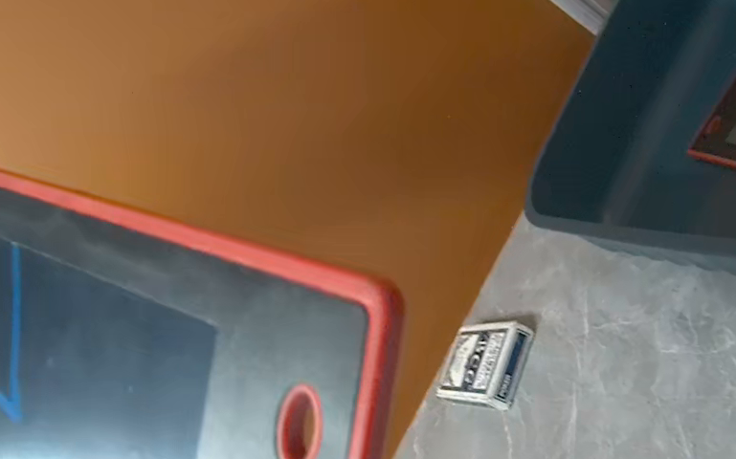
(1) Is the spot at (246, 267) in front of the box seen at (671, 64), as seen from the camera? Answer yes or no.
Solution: Yes
